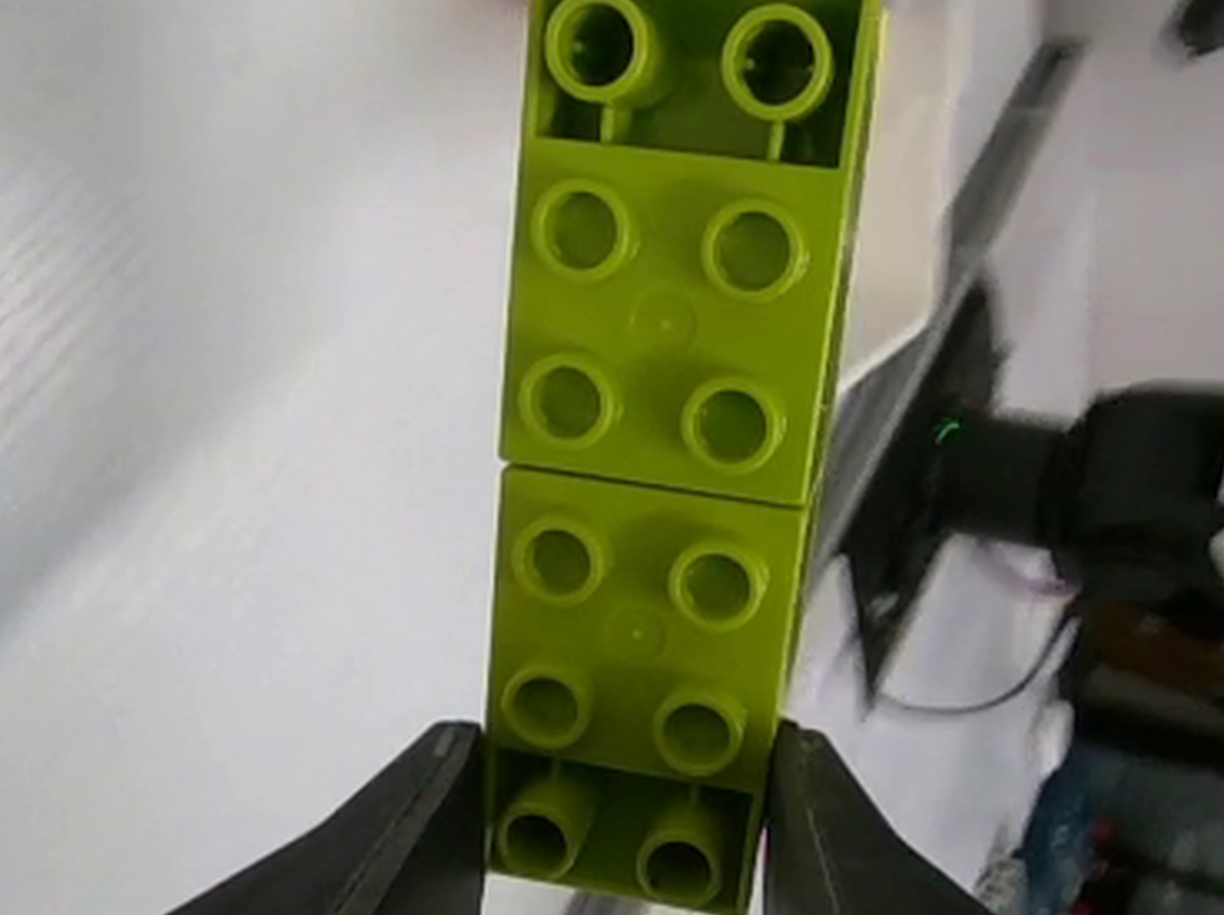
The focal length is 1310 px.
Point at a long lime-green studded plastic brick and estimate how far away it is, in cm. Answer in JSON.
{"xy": [694, 140], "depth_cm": 12.2}
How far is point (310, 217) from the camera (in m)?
0.257
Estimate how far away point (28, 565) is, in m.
0.218
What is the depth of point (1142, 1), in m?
0.689
